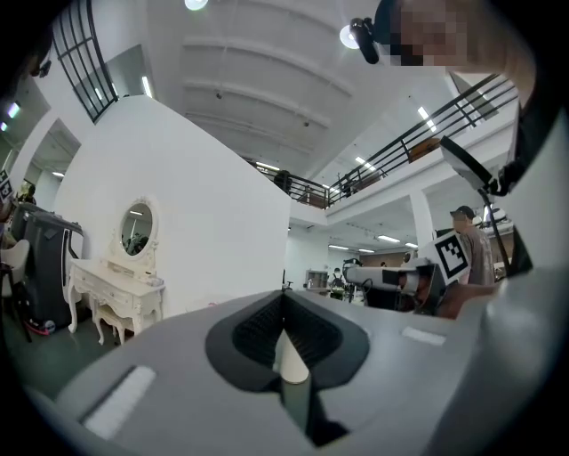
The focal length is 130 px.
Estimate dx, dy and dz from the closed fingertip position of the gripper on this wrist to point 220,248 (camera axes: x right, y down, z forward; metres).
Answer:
(-0.654, 0.159, 1.203)

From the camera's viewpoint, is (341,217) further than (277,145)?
No

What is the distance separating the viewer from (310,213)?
365.4 cm

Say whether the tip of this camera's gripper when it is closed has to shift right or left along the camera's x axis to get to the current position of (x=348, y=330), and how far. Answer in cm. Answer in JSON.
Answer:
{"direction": "right", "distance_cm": 2.2}

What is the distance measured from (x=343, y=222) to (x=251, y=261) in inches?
119.83

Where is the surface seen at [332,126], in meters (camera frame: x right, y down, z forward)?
(1.781, -3.678, 4.078)

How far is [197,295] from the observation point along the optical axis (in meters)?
1.127

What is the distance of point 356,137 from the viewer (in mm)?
3342

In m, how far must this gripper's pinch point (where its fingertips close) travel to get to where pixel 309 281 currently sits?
4.836

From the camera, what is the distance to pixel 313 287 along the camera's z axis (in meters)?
4.527

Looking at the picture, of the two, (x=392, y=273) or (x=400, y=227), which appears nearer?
(x=392, y=273)

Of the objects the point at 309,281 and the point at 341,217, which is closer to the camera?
the point at 341,217

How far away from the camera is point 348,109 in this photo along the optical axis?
3.280 meters

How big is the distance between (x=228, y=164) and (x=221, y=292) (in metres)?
1.492

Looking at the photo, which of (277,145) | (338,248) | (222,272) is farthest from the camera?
(338,248)

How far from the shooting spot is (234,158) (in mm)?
1578

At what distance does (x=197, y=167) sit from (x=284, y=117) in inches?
168.48

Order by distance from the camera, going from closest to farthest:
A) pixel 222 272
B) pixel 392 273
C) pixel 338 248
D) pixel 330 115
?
pixel 392 273, pixel 222 272, pixel 330 115, pixel 338 248

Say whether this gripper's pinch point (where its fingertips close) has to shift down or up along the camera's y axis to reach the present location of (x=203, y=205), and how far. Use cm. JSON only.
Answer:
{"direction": "up", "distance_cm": 29.6}

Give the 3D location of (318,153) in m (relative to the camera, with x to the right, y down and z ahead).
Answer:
(1.438, -3.001, 4.958)

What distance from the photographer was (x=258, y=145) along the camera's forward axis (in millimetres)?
5210

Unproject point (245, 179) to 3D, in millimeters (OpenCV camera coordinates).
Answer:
(-462, -595, 1576)

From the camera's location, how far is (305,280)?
4522mm

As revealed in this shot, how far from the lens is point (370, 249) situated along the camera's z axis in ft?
21.262

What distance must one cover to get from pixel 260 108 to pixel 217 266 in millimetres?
5154

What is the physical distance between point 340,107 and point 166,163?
16.787ft

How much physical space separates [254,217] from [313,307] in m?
1.490
